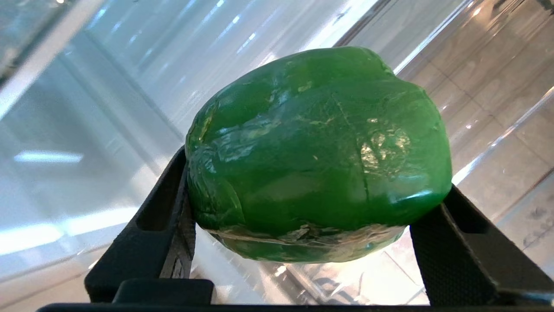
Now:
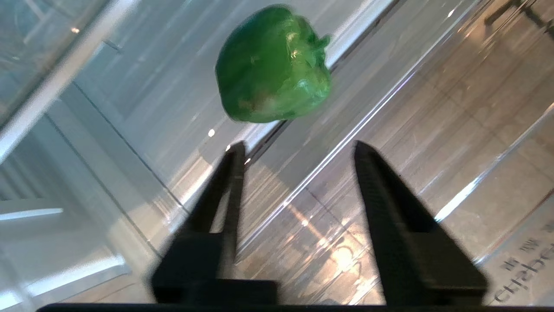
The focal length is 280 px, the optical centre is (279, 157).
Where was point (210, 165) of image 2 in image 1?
hidden
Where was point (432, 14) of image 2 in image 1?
out of view
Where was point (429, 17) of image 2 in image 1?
out of view
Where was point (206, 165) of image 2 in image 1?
hidden
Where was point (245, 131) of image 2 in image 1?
hidden
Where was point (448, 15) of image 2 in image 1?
out of view
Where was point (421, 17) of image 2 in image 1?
out of view
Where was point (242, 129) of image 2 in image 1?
hidden
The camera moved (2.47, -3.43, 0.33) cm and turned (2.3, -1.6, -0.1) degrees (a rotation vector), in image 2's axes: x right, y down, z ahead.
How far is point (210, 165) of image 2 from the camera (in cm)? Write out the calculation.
Match in image 1: hidden, so can't triangulate
Estimated depth ≈ 26.8 cm
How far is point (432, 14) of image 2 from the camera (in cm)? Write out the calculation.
Match in image 1: out of view, so can't triangulate
Estimated depth ≈ 23.9 cm
